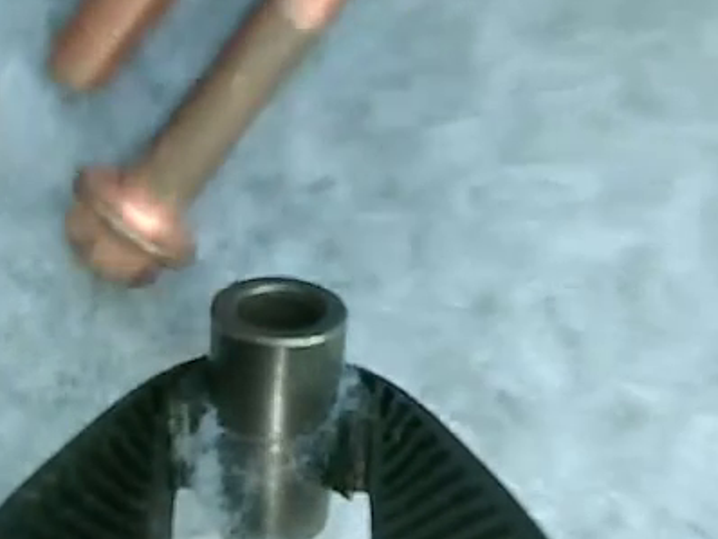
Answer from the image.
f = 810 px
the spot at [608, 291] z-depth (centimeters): 14
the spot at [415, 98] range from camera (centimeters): 12
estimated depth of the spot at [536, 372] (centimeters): 14
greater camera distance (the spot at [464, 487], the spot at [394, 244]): spot at [394, 244]
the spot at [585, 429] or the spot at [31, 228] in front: spot at [31, 228]
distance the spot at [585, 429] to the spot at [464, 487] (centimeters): 5
